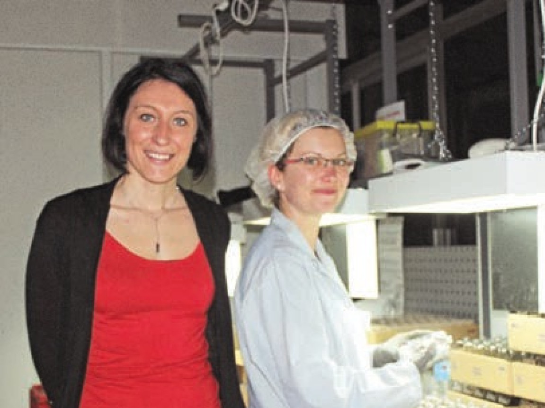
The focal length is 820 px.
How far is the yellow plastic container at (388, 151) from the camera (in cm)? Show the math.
Opposite edges: (356, 149), (433, 149)
True size ≈ 25.8 cm
Apparent size = 433 − 356 = 77 px
Depth = focal length × true size / apparent size = 820 × 25.8 / 77 = 274.8 cm
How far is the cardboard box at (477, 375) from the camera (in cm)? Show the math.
Opposite edges: (450, 364), (512, 378)
True size ≈ 20.9 cm
Apparent size = √((512 − 450)² + (378 − 364)²) = 64 px
Depth = focal length × true size / apparent size = 820 × 20.9 / 64 = 267.8 cm
